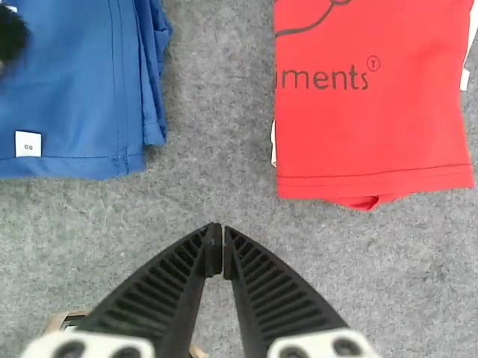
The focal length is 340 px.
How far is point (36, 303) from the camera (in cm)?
25.3
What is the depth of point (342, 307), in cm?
30.1
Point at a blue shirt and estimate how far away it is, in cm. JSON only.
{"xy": [74, 83], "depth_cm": 22.0}
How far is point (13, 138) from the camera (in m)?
0.220
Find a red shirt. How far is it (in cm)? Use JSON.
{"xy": [365, 97], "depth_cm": 24.3}
